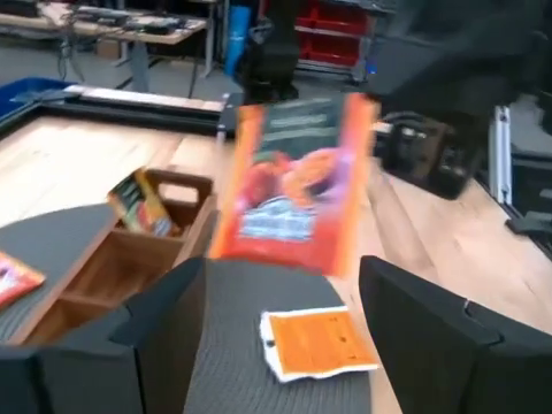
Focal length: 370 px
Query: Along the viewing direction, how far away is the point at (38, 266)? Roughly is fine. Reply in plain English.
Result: Along the camera's viewing axis, the point at (38, 266) is 32 cm out.
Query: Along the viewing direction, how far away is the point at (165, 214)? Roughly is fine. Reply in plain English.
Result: Along the camera's viewing axis, the point at (165, 214) is 35 cm out.
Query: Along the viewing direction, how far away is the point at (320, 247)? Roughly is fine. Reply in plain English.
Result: Along the camera's viewing axis, the point at (320, 247) is 14 cm out.
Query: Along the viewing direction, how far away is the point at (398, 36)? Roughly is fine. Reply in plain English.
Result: Along the camera's viewing axis, the point at (398, 36) is 17 cm out.
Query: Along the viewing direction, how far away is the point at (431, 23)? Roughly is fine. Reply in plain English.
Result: Along the camera's viewing axis, the point at (431, 23) is 17 cm out.
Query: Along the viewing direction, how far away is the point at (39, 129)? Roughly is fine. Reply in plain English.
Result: Along the camera's viewing axis, the point at (39, 129) is 55 cm out.
